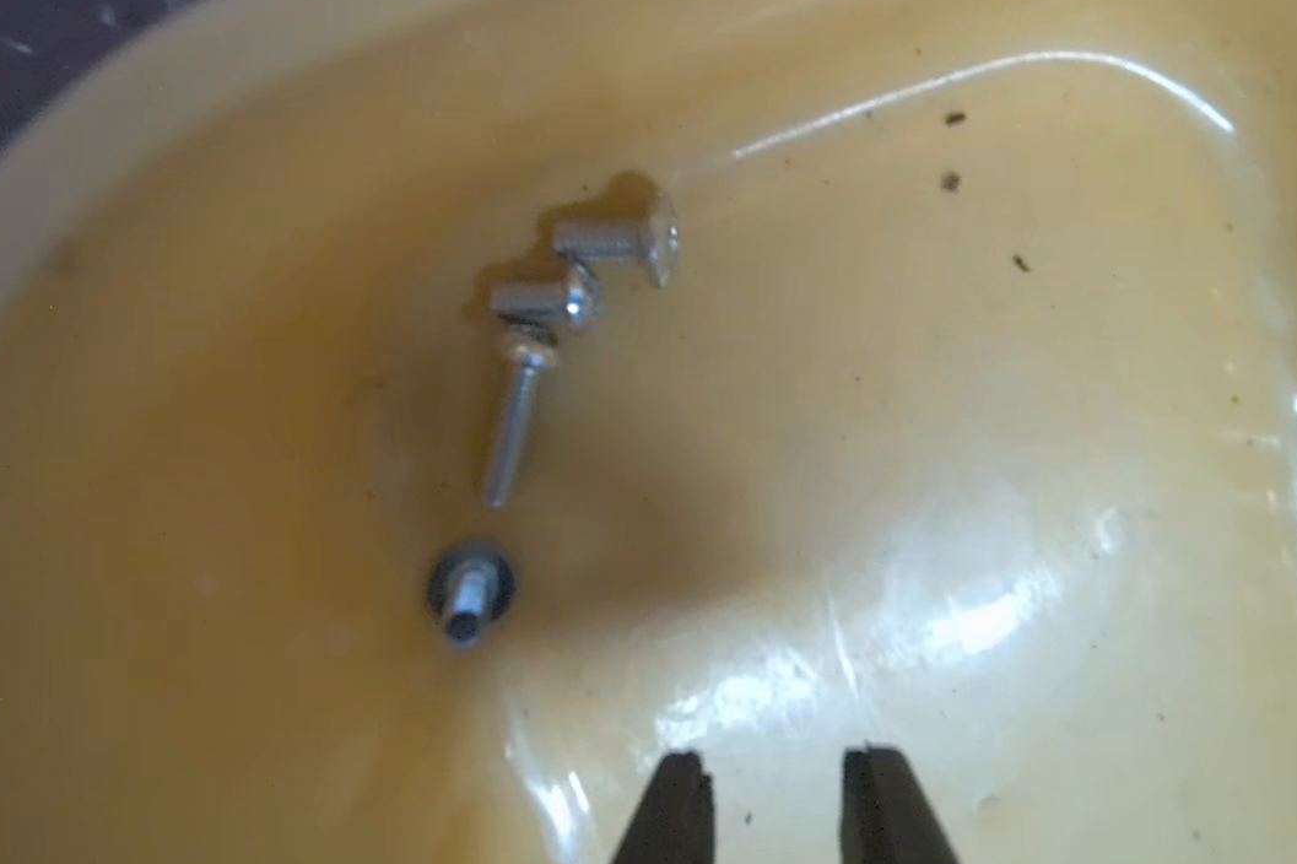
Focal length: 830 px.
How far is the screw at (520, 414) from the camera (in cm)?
10.8
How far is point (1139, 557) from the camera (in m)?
0.131
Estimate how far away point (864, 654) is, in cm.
12.8
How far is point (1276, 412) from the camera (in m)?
0.132
